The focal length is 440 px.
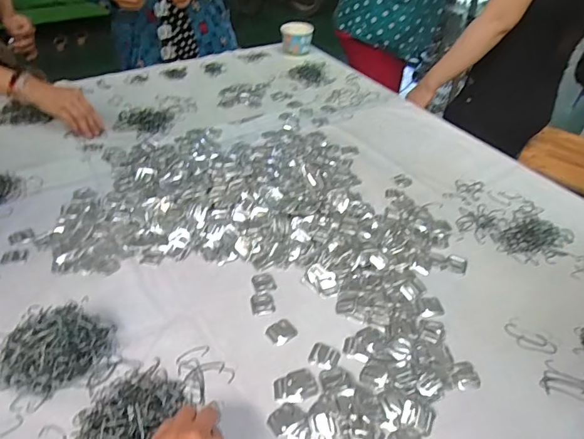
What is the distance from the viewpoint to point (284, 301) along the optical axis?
61.7cm

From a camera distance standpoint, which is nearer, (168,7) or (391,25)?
(168,7)

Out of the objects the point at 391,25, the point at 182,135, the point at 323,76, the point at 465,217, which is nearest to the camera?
the point at 465,217

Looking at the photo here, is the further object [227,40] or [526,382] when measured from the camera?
[227,40]

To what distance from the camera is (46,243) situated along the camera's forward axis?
685 millimetres

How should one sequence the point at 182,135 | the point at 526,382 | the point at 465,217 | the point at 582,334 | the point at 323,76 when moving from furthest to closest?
the point at 323,76 → the point at 182,135 → the point at 465,217 → the point at 582,334 → the point at 526,382

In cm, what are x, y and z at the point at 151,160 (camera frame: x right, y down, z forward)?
(-27.7, -11.6, 86.3)

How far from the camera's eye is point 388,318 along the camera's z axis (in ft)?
1.94

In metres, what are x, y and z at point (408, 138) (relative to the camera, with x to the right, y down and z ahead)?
(0.264, -0.184, 0.992)

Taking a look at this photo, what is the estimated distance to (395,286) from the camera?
2.086 ft

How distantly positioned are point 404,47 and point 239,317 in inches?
46.62

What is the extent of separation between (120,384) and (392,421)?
1.015 feet

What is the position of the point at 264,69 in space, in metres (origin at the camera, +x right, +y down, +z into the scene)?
(-0.078, -0.429, 1.255)

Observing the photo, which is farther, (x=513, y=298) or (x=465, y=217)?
(x=465, y=217)

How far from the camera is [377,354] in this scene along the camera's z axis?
54.8 centimetres

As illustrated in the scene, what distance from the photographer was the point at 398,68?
4.898 feet

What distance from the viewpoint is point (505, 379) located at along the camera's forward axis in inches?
21.22

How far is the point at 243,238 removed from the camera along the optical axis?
2.276 ft

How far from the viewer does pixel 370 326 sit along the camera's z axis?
0.58 m

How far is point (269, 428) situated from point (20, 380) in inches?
11.36

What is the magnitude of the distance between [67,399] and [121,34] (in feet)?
3.94

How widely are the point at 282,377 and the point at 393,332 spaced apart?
159 mm

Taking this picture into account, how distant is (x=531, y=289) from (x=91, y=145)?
2.857 ft
